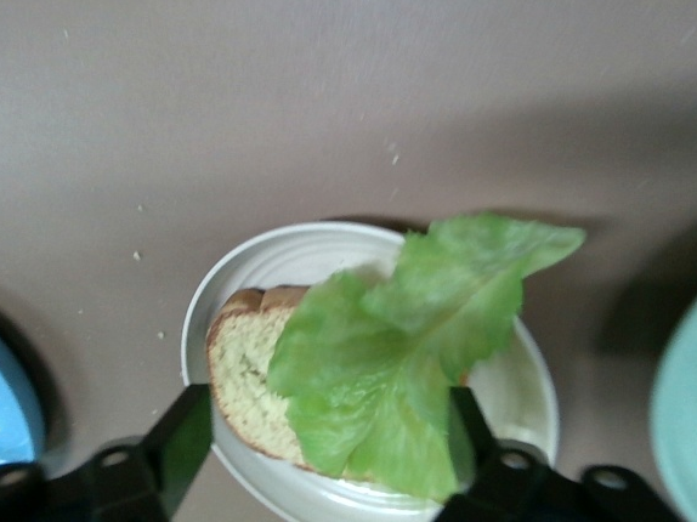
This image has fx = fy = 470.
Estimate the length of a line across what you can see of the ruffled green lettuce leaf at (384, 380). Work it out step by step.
Actual size ≈ 13.1 cm
Edge pixels: (337, 476), (467, 216)
Apparent size = √((467 - 337)² + (476 - 216)²) = 291 px
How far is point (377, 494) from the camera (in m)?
0.270
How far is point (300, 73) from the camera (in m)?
0.220
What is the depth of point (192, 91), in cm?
24.0
